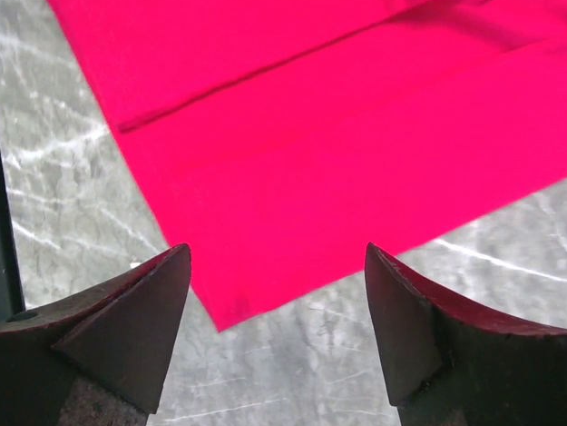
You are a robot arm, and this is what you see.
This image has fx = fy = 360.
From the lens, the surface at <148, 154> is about 22.5 cm away.
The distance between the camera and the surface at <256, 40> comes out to 21.9 cm.
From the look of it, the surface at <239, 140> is 22.9 cm from the camera.
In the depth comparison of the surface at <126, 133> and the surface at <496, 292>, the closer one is the surface at <126, 133>.
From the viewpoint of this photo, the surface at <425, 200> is 24.7 cm away.
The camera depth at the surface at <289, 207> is 23.9 cm.
